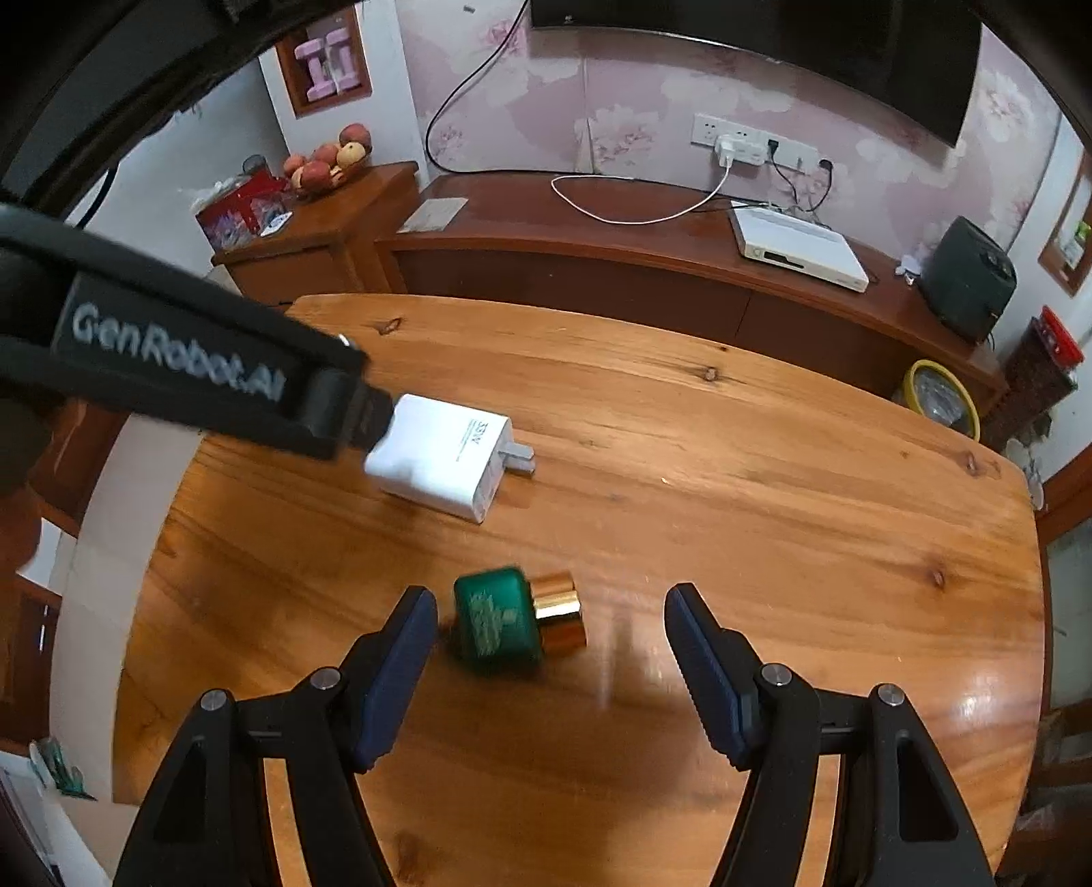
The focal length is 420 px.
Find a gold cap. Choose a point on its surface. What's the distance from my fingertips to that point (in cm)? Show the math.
Where the fingertips would meet: at (555, 598), depth ≈ 12.9 cm
Gold cap: at (559, 617), depth ≈ 14.0 cm
Forward = object depth - fingertip depth = 14.0 - 12.9 = 1.1 cm
Right of the fingertips ≈ 0.1 cm
Down from the fingertips ≈ 1.0 cm
Straight-line distance = sqrt(forward^2 + right^2 + down^2) = sqrt(1.1^2 + 0.1^2 + 1.0^2) = 1.5 cm
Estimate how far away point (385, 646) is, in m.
0.084
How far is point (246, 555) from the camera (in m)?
0.182
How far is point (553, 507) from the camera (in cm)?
19.1
